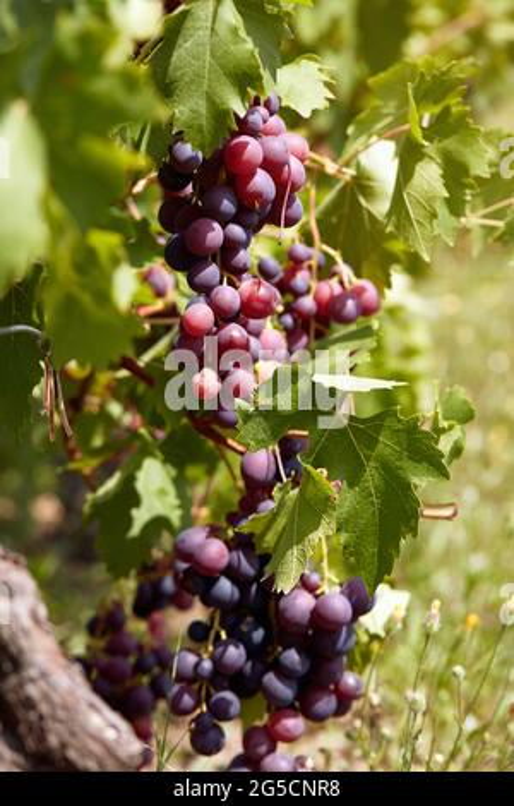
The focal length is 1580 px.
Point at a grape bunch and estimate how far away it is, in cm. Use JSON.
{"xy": [225, 258], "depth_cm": 84.3}
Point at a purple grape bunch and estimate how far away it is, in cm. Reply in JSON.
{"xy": [261, 650], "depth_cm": 91.2}
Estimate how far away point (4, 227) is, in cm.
63.7
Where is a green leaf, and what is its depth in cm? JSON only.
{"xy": [377, 486], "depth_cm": 84.5}
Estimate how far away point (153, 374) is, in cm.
97.6
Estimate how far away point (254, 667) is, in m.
0.910
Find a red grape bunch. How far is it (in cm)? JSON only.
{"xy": [127, 667], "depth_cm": 102.5}
